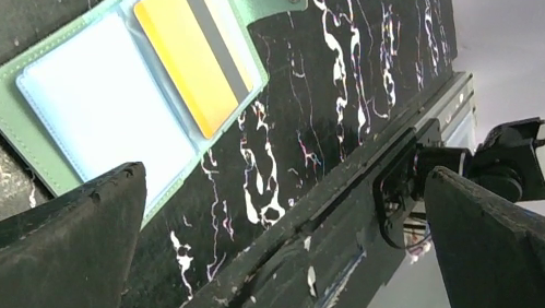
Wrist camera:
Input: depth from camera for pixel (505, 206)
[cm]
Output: 10.3 cm
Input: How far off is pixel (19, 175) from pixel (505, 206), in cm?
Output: 18.5 cm
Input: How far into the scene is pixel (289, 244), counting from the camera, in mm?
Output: 374 mm
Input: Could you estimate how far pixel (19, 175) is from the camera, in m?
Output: 0.202 m
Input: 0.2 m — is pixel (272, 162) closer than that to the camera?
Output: no
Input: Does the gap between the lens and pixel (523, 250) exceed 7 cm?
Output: yes
